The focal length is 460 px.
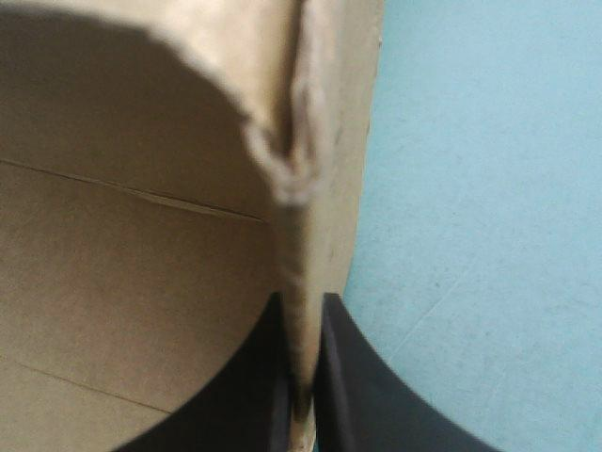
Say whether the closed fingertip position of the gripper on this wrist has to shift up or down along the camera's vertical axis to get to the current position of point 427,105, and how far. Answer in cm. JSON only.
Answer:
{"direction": "up", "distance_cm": 8.8}

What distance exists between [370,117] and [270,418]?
21.9 centimetres

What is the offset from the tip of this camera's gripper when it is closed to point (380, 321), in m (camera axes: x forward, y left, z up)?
(0.106, -0.038, -0.026)

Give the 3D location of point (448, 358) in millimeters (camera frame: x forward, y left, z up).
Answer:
(221, -70, -73)

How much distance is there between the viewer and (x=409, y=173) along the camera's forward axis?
254 mm

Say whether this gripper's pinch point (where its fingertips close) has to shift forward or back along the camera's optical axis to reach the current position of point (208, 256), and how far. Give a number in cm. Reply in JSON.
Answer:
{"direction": "forward", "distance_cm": 10.9}

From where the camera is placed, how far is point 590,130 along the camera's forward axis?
0.26 metres

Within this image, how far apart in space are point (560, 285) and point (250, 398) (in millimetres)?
207

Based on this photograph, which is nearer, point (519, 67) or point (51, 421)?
point (51, 421)

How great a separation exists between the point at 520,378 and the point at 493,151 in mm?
116

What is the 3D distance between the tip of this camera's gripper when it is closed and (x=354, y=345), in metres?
0.03

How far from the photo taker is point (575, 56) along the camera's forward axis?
272 mm

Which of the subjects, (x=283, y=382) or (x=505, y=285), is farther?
(x=505, y=285)

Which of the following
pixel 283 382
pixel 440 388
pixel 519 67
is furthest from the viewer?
pixel 519 67

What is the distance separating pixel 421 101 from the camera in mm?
269

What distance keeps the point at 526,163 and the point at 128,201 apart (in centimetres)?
21.2

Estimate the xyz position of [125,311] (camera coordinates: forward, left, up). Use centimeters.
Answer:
(22.8, 8.5, -5.2)

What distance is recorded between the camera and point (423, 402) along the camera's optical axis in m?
0.07

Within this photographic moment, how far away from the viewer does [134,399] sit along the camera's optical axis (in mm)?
217

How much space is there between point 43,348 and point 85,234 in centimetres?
5.8

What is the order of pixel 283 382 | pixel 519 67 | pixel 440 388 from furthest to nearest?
pixel 519 67
pixel 440 388
pixel 283 382

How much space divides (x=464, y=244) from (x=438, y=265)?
0.057 ft

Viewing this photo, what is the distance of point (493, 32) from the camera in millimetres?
281

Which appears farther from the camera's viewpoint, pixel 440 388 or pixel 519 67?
pixel 519 67

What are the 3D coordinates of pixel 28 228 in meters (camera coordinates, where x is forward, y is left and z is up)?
(0.243, 0.141, -0.013)

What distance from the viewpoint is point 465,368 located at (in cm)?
21.9

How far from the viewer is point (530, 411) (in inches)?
8.32
